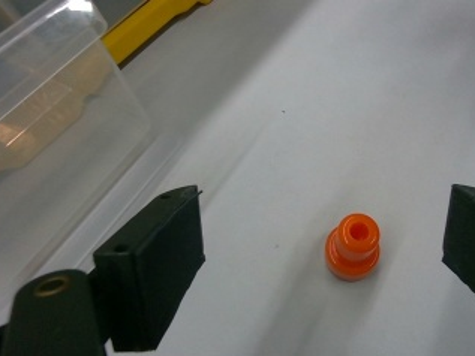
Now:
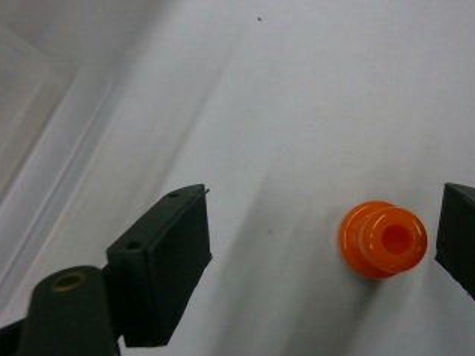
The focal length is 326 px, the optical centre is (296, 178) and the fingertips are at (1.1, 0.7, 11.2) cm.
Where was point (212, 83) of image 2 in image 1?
[247, 147]
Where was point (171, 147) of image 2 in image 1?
[214, 185]
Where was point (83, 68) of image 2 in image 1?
[164, 131]
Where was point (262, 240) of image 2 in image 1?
[270, 252]
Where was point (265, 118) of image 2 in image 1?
[281, 171]
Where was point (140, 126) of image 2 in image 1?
[194, 170]
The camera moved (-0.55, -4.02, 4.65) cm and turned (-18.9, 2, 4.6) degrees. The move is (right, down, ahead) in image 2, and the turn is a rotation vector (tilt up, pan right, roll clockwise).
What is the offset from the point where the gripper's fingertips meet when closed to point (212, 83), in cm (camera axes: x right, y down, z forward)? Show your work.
In image 1: (247, 147)
Lens distortion: small
Without the rotation = (247, 147) rotated by (18.9, -2, -4.6) degrees = (223, 35)
Shift in y = 35 - 83 = -48 px
Pixels from centre = 35 - 178 = -143 px
Depth = (focal length * move down - pixels from centre * move ahead) / shift = (326 * (-4.02) - (-143) * 4.65) / (-48) = (-1310.52 - (-664.95)) / (-48) = -645.57 / (-48) = 13.4 cm
Right of the camera = (x - centre x) * depth / focal length = (212 - 296) * 13.4 / 326 = -3.5 cm
Down from the camera = (y - centre y) * depth / focal length = (83 - 178) * 13.4 / 326 = -3.9 cm
From the fingertips = (right, down, depth) - fingertips = (-3.5, -3.9, 13.4) - (1.1, 0.7, 11.2) = (-4.6, -4.6, 2.2) cm
Between the fingers? no
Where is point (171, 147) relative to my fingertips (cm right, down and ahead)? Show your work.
In image 1: (214, 185)
Lens distortion: small
Without the rotation = (214, 185) rotated by (18.9, -2, -4.6) degrees = (194, 81)
Shift in y = 81 - 147 = -66 px
Pixels from centre = 81 - 178 = -97 px
Depth = (focal length * move down - pixels from centre * move ahead) / shift = (326 * (-4.02) - (-97) * 4.65) / (-66) = (-1310.52 - (-451.05)) / (-66) = -859.47 / (-66) = 13.0 cm
Right of the camera = (x - centre x) * depth / focal length = (171 - 296) * 13.0 / 326 = -5.0 cm
Down from the camera = (y - centre y) * depth / focal length = (147 - 178) * 13.0 / 326 = -1.2 cm
From the fingertips = (right, down, depth) - fingertips = (-5.0, -1.2, 13.0) - (1.1, 0.7, 11.2) = (-6.1, -1.9, 1.8) cm
Between the fingers? no
